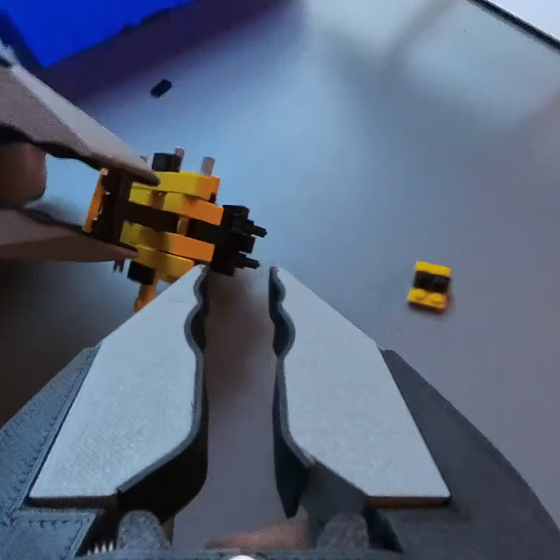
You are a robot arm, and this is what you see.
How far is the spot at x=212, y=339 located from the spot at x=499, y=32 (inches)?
11.9 inches
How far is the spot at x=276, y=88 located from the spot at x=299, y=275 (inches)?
6.4 inches
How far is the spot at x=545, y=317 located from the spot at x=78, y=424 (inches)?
8.2 inches
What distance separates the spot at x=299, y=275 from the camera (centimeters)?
22.1 centimeters
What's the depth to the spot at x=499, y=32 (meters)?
0.318 meters
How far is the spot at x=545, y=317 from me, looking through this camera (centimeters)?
20.1 centimeters
